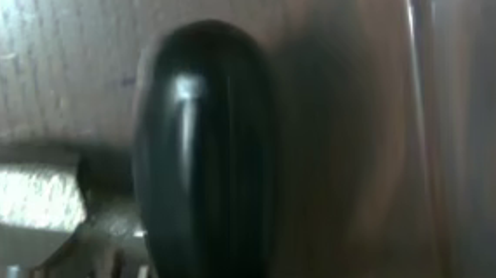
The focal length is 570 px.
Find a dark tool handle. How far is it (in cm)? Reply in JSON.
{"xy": [204, 152], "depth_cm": 7.9}
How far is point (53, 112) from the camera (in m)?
0.119
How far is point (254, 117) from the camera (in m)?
0.082
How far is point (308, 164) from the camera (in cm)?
11.7
